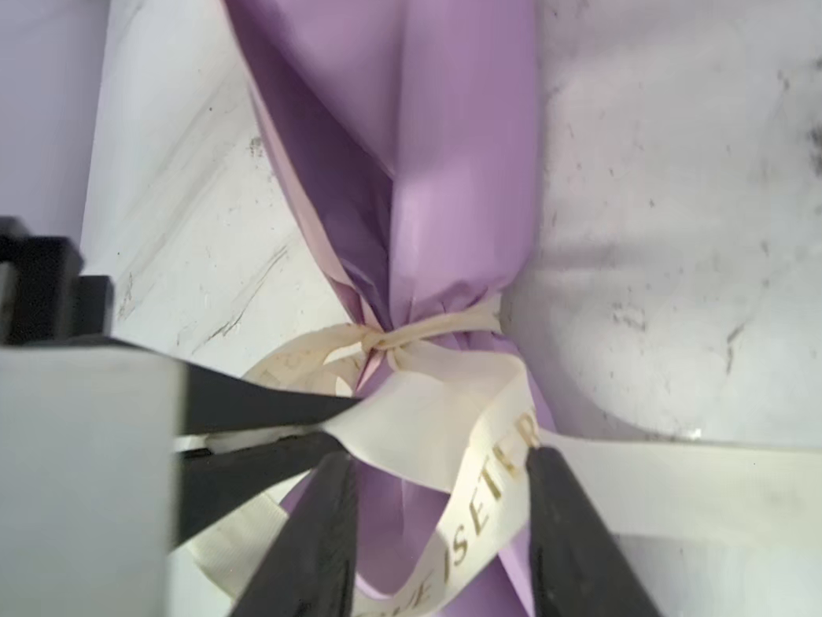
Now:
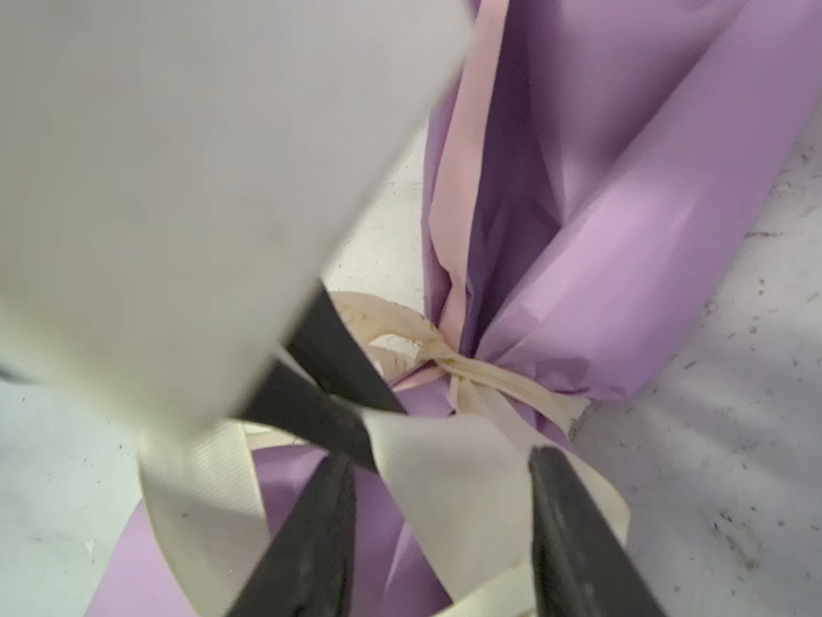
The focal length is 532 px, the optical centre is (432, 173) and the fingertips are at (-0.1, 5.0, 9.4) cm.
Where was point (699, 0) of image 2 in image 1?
out of view
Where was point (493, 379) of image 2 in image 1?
[415, 333]
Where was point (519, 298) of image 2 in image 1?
[394, 270]
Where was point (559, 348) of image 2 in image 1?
[440, 283]
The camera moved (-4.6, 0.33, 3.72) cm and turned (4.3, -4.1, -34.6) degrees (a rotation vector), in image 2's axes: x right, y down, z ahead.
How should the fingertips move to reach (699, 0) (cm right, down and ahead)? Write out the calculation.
Same point in image 1: out of view, so can't triangulate
Estimated depth ≈ 15.3 cm
Right of the camera ≈ 7.7 cm
Down from the camera ≈ -4.7 cm
From the fingertips = (right, down, depth) - fingertips = (7.7, -4.7, 15.3) - (-0.1, 5.0, 9.4) = (7.8, -9.7, 5.9) cm
Would the fingertips close on that exact spot? no
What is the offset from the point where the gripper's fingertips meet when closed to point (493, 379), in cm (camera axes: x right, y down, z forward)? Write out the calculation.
Same point in image 1: (415, 333)
Lens distortion: small
With the camera's turn undone = (415, 333) rotated by (-4.3, 4.1, 34.6) degrees = (350, 346)
Disparity in x = 350 - 493 = -143 px
Pixels from centre = 350 - 432 = -82 px
Depth = (focal length × move right - pixels from centre × move ahead) / disparity = (532 × (-4.6) - (-82) × 3.72) / (-143) = (-2447.2 - (-305.04)) / (-143) = -2142.16 / (-143) = 15.0 cm
Right of the camera ≈ 1.7 cm
Down from the camera ≈ 5.5 cm
From the fingertips = (right, down, depth) - fingertips = (1.7, 5.5, 15.0) - (-0.1, 5.0, 9.4) = (1.8, 0.5, 5.6) cm
Would the fingertips close on that exact spot? no
